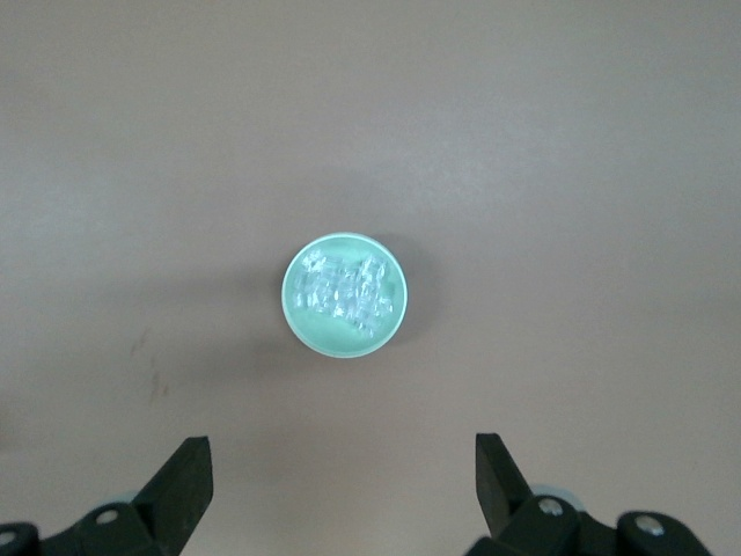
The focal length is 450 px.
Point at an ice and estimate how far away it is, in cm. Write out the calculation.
Location: (344, 291)
Opposite edges: (302, 268), (391, 303)
Size in pixels = √((391 - 302)² + (303 - 268)²) = 96 px
True size ≈ 10.8 cm
Depth = focal length · true size / size in pixels = 450 · 10.8 / 96 = 50.6 cm
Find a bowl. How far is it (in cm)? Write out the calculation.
Location: (298, 321)
Opposite edges: (281, 295), (408, 295)
Size in pixels = 408 - 281 = 127 px
True size ≈ 13.6 cm
Depth = focal length · true size / size in pixels = 450 · 13.6 / 127 = 48.2 cm
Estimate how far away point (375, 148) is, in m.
0.511
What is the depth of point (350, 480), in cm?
57.2
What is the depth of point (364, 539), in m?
0.585
